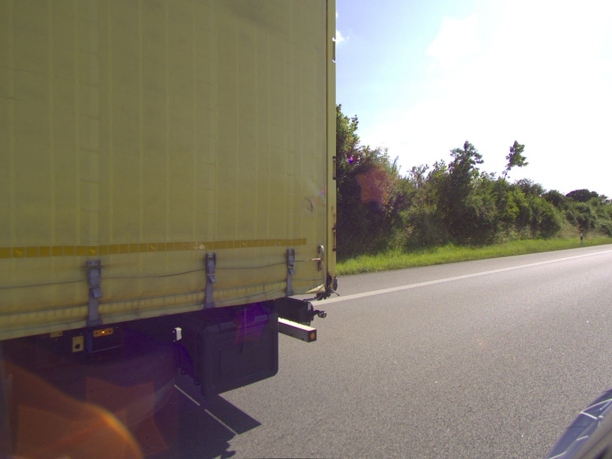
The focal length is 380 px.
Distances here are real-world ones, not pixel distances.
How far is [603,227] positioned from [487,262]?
1985 inches

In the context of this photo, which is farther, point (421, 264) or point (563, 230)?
point (563, 230)

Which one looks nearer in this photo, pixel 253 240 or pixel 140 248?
pixel 140 248

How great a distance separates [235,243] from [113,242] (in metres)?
0.75

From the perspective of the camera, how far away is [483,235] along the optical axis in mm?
27924

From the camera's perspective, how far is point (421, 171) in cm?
3109

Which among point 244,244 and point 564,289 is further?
point 564,289

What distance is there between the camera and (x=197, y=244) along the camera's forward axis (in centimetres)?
231

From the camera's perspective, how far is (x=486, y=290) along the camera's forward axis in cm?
905

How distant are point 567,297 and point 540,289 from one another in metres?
1.10

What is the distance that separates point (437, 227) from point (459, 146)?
6440 mm

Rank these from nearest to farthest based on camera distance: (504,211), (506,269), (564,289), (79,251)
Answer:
(79,251) → (564,289) → (506,269) → (504,211)

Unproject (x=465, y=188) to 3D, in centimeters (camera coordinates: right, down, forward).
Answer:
(1125, -280, 2739)

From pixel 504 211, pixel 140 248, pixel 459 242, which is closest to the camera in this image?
pixel 140 248

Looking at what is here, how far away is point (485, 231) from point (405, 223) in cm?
952

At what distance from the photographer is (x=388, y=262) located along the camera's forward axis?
1468 cm

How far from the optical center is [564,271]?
13.4 metres

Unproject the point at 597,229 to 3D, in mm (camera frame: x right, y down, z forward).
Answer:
(37699, 34, 51180)

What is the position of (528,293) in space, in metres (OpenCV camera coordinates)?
(4.88, 1.36, 8.63)

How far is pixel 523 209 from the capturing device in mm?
34731

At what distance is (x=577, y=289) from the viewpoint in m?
9.35

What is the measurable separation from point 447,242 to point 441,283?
1452cm

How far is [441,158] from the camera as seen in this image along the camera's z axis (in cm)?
3273
